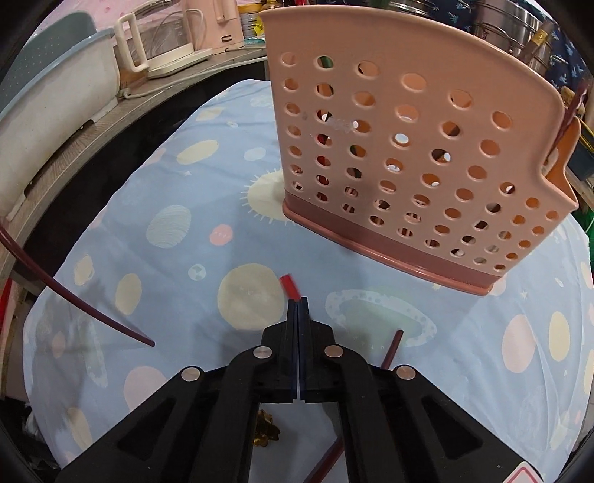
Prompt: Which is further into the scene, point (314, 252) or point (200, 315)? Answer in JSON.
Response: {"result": "point (314, 252)"}

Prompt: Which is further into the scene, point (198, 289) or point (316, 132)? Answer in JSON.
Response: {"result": "point (198, 289)"}

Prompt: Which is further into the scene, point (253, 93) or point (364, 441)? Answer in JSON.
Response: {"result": "point (253, 93)"}

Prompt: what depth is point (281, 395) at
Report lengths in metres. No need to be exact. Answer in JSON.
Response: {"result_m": 0.06}

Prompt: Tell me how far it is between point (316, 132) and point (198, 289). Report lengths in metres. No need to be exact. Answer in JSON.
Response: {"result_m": 0.13}

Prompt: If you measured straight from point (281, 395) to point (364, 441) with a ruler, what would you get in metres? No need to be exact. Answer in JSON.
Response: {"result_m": 0.03}

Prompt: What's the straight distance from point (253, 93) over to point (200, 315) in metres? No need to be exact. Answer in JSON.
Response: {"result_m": 0.37}

